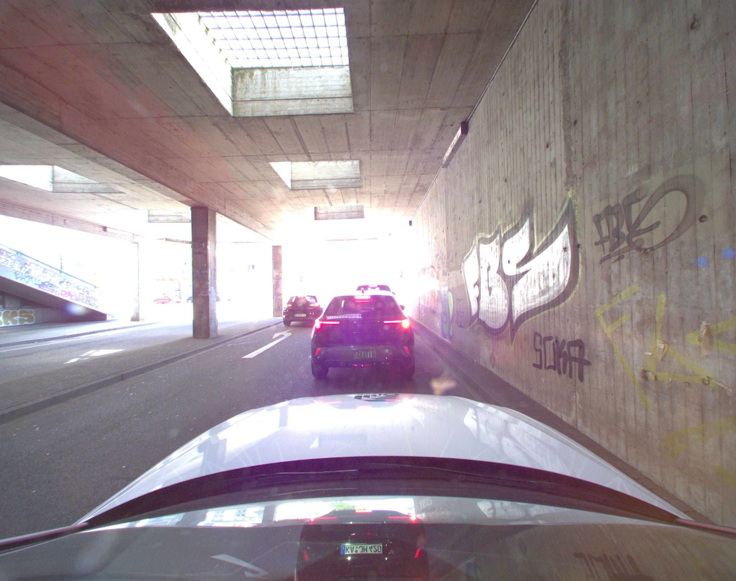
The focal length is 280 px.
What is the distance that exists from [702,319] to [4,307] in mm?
21860

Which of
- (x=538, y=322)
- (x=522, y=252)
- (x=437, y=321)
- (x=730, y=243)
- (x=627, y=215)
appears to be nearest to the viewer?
(x=730, y=243)

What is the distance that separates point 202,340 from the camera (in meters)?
8.18

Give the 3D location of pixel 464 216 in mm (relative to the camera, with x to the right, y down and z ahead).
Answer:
(1992, -1552, 5977)

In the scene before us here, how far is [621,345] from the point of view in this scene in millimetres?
2258

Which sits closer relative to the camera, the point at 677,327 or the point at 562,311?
the point at 677,327

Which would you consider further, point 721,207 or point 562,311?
point 562,311

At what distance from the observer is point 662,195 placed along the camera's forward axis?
193cm

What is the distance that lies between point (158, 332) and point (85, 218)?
245 inches

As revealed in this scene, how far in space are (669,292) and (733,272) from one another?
370 mm

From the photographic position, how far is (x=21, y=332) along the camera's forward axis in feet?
37.0

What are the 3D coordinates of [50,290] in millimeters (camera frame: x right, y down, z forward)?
(-15030, 48, 12842)

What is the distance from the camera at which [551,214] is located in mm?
3111

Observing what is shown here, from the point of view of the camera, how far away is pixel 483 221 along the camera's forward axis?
4.97m

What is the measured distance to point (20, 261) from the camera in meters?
11.8

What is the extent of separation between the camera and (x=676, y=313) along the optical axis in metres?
1.86

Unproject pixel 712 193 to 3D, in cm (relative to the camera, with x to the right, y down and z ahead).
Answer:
(205, -57, 166)

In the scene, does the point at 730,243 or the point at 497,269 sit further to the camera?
the point at 497,269

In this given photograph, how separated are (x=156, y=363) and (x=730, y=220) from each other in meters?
7.93

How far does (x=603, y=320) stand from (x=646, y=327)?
0.40 meters

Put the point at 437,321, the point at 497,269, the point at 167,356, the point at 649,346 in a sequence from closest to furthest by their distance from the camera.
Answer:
1. the point at 649,346
2. the point at 497,269
3. the point at 167,356
4. the point at 437,321

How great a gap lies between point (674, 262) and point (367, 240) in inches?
643

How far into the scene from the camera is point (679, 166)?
72.0 inches
